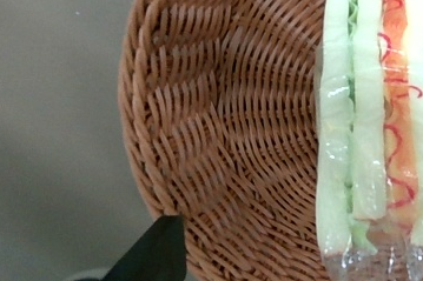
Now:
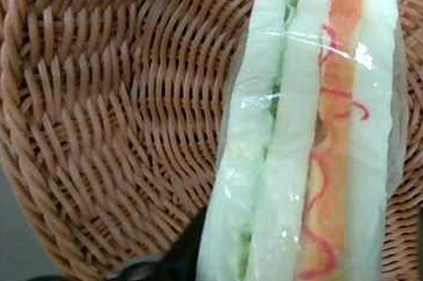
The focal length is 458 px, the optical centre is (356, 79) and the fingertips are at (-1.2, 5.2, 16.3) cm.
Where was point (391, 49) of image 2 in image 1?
out of view
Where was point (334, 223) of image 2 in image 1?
[409, 168]
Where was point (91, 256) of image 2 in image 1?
[201, 243]
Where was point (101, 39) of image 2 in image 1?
[197, 68]
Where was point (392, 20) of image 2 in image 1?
out of view
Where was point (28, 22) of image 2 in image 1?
[151, 57]
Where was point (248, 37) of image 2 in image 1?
[323, 48]
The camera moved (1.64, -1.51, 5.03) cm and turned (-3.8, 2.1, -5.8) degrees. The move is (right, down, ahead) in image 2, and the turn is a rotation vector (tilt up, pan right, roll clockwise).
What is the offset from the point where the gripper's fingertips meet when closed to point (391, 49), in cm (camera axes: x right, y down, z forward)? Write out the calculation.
Match in image 1: out of view, so can't triangulate
Estimated depth ≈ 14.6 cm
Right of the camera = (x − centre x) × depth ÷ focal length = (391 − 356) × 14.6 ÷ 458 = 1.1 cm
Down from the camera = (y − centre y) × depth ÷ focal length = (49 − 79) × 14.6 ÷ 458 = -1.0 cm
Offset = (right, down, depth) − fingertips = (1.1, -1.0, 14.6) − (-1.2, 5.2, 16.3) = (2.3, -6.2, -1.7) cm
If I closed now, would that point be between the fingertips? no
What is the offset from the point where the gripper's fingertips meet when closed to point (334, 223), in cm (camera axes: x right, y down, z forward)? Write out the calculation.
Match in image 1: (409, 168)
Lens distortion: small
With the camera's turn undone = (409, 168) rotated by (3.8, -2.1, 5.8) degrees = (384, 141)
Shift in y = 141 − 223 = -82 px
Pixels from centre = 141 − 79 = 62 px
Depth = (focal length × move down − pixels from centre × move ahead) ÷ shift = (458 × (-1.51) − 62 × 5.03) ÷ (-82) = (-691.58 − 311.86) ÷ (-82) = -1003.44 ÷ (-82) = 12.2 cm
Right of the camera = (x − centre x) × depth ÷ focal length = (334 − 356) × 12.2 ÷ 458 = -0.6 cm
Down from the camera = (y − centre y) × depth ÷ focal length = (223 − 79) × 12.2 ÷ 458 = 3.8 cm
Offset = (right, down, depth) − fingertips = (-0.6, 3.8, 12.2) − (-1.2, 5.2, 16.3) = (0.6, -1.4, -4.1) cm
If I closed now, would that point be between the fingertips? no
